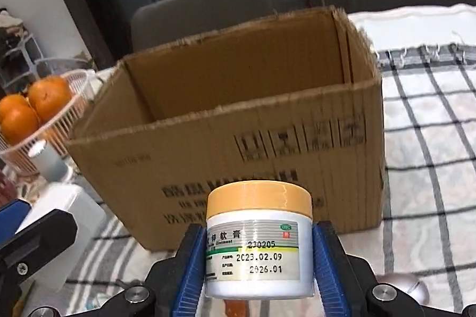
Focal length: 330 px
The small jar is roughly 3.5 centimetres across.
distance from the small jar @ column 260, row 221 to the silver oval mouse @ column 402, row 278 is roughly 16.6 centimetres
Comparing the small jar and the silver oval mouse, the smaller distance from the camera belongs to the small jar.
